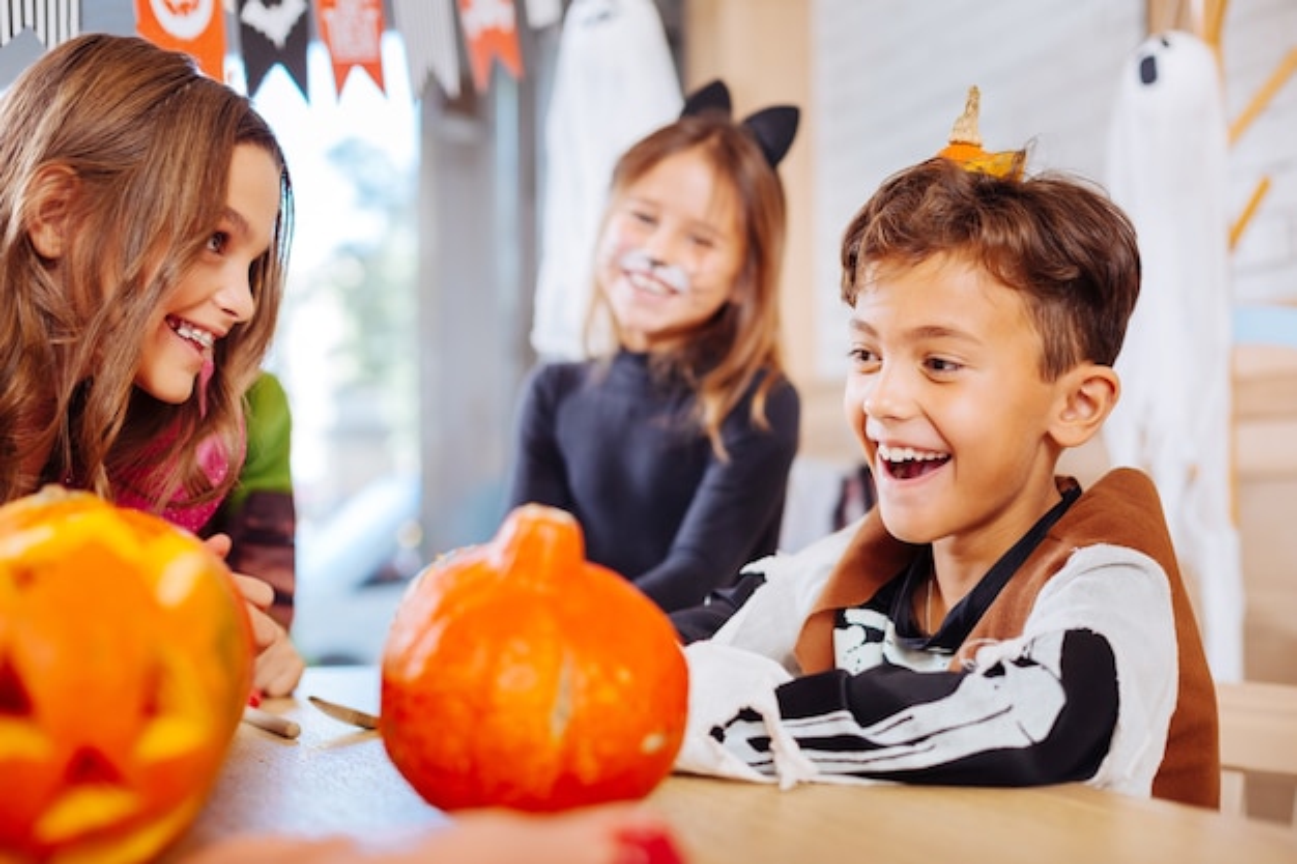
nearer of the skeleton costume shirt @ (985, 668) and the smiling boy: the skeleton costume shirt
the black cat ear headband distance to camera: 6.8 feet
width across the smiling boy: 1.3 feet
